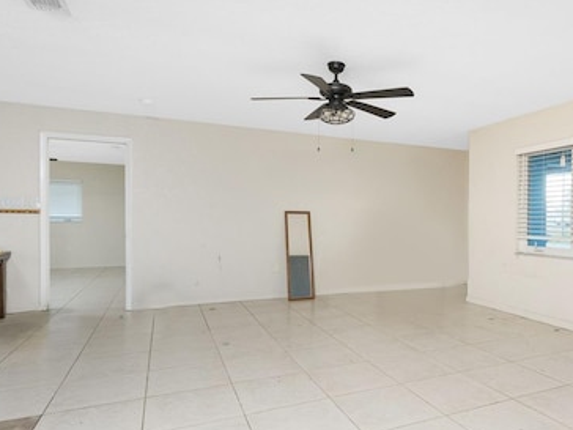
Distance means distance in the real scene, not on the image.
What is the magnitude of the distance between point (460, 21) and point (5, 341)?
4775 mm

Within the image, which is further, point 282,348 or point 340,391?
point 282,348

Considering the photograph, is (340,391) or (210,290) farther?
(210,290)

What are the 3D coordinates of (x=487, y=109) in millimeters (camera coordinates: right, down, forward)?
(2388, -1248, 4338)

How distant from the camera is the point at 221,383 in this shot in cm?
299

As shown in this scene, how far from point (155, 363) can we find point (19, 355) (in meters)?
1.19

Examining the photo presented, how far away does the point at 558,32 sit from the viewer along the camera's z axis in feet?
8.16

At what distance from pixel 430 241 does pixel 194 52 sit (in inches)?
197

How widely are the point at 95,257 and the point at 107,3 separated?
28.2ft

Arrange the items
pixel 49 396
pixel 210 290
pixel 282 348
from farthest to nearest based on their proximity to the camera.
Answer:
pixel 210 290 → pixel 282 348 → pixel 49 396

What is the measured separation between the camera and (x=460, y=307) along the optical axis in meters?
4.96

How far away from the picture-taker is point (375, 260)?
21.4 feet

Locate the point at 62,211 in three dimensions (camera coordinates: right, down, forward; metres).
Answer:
(-4.80, -0.06, 10.41)

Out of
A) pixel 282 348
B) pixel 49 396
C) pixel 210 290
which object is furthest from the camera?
pixel 210 290

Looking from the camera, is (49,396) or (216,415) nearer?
(216,415)

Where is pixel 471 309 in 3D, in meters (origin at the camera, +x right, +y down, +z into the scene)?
(2.45, 1.24, 4.83)

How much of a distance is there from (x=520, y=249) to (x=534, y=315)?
0.80 metres

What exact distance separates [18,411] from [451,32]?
12.1 feet

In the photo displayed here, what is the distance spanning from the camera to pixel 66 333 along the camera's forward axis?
4.58 m

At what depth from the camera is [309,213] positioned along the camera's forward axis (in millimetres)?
6208

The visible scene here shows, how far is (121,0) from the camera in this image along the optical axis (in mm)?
2766

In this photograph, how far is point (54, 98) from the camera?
519cm

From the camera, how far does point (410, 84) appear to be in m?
3.78
